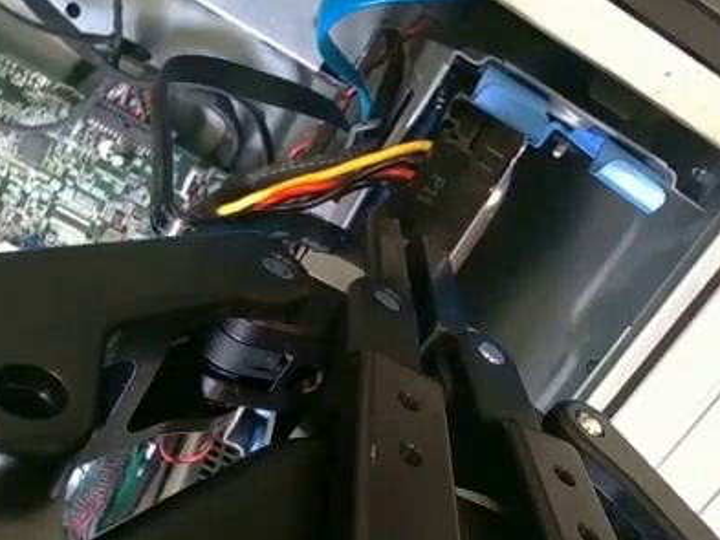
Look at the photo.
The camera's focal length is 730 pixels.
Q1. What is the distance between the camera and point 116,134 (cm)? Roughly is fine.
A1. About 29 centimetres from the camera.

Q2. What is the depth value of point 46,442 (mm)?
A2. That's 65 millimetres.

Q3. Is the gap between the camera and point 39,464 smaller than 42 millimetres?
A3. Nope.

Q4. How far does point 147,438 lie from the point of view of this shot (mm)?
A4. I'd say 98 millimetres.

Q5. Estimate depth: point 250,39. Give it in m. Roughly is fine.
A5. About 0.29 metres.

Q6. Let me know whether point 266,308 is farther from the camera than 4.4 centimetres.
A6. Yep.

